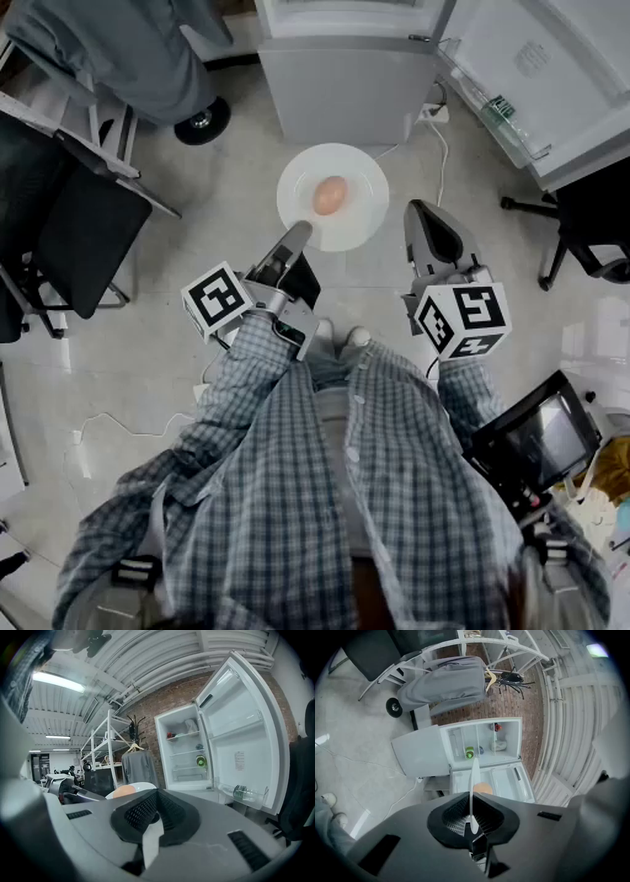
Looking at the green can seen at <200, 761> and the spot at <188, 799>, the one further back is the green can seen at <200, 761>.
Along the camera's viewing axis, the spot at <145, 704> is 60 inches out.
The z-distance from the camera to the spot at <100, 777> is 44 inches.
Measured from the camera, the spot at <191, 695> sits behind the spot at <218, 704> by 29 inches.
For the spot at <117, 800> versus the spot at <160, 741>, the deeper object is the spot at <160, 741>.
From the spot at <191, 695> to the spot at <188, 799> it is 61 inches.
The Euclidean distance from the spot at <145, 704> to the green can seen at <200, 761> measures 64 inches.
